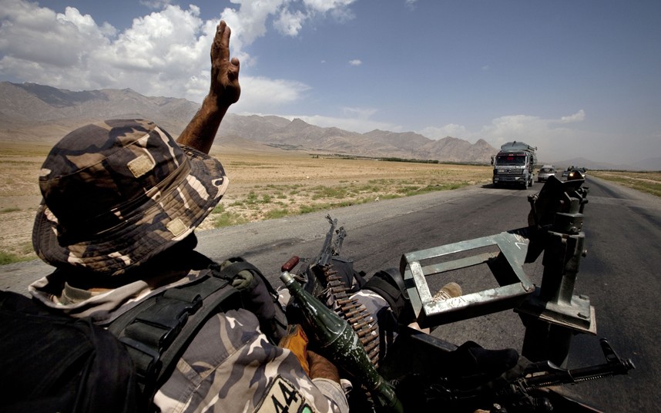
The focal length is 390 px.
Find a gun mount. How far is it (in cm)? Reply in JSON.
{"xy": [511, 277], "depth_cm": 91.9}
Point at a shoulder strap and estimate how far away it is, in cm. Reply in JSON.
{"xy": [169, 326], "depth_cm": 72.1}
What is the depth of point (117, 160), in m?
0.804
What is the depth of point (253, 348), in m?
0.795
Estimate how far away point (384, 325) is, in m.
1.313
